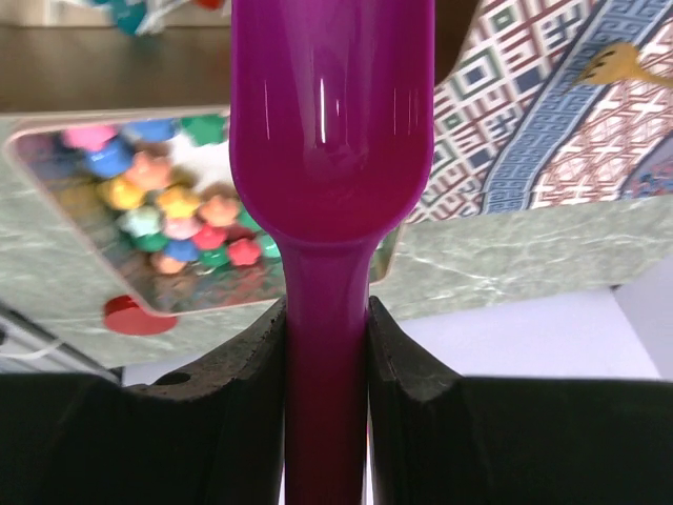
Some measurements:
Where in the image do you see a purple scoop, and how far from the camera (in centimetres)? column 330, row 137, 10.2 centimeters
